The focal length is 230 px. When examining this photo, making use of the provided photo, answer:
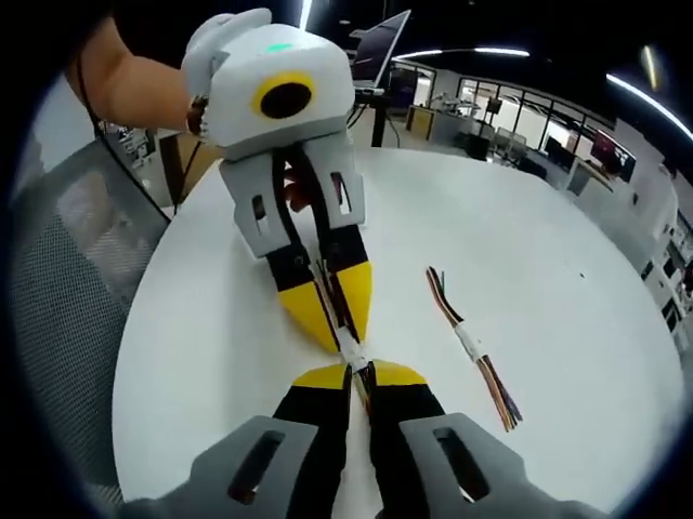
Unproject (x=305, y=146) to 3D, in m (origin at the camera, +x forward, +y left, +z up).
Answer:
(0.119, 0.029, 0.068)

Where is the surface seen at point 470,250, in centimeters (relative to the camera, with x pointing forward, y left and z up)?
(24.2, -13.4, 1.4)

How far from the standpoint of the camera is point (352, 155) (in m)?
0.128

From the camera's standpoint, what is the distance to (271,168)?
0.117 metres

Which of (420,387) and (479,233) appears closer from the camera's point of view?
(420,387)

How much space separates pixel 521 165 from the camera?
3.260 meters

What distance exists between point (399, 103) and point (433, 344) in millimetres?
6219

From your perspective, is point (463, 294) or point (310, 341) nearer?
point (310, 341)

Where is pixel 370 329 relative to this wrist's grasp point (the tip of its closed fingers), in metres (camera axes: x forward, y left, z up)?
(0.032, 0.000, 0.007)

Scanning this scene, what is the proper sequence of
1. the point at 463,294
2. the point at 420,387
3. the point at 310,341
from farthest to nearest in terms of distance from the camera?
the point at 463,294 > the point at 310,341 > the point at 420,387

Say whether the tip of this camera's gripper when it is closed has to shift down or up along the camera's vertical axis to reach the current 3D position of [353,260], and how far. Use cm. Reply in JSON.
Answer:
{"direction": "up", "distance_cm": 5.7}

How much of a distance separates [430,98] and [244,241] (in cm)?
632.8

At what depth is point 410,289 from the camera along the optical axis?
0.191m

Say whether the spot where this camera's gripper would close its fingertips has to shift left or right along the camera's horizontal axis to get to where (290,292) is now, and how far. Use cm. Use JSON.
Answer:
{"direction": "left", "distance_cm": 4.6}

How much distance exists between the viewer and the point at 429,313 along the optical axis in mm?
174

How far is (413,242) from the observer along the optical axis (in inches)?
9.45

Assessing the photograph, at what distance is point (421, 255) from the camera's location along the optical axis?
0.225 metres

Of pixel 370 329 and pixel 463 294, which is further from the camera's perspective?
pixel 463 294

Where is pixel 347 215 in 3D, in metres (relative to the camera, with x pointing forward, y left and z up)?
(0.128, 0.005, 0.026)

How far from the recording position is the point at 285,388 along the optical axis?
4.76 inches

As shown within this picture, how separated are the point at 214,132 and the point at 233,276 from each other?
0.442ft

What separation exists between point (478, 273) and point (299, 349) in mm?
186

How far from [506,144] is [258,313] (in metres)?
5.647

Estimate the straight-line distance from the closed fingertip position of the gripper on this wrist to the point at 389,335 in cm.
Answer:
3.2

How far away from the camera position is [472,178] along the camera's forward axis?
1.460ft

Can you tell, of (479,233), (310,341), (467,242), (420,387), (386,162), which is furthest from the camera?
(386,162)

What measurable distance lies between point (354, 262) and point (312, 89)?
0.092 metres
